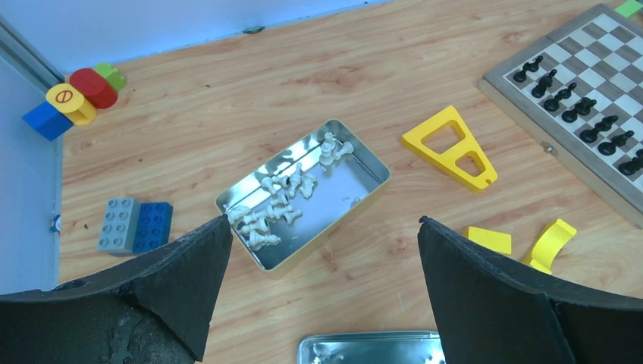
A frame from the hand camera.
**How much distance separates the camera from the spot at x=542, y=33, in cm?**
The camera is 56.3 cm from the spot at x=542, y=33.

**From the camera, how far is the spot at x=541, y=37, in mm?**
559 mm or so.

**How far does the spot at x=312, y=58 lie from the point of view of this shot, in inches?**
It's roughly 21.4 in from the lens.

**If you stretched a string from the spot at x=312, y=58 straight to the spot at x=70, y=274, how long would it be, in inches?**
Roughly 18.0 in in a straight line.

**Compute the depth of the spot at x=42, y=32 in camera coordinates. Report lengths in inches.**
Close to 19.0 in.

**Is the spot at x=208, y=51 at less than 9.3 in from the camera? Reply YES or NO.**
NO.

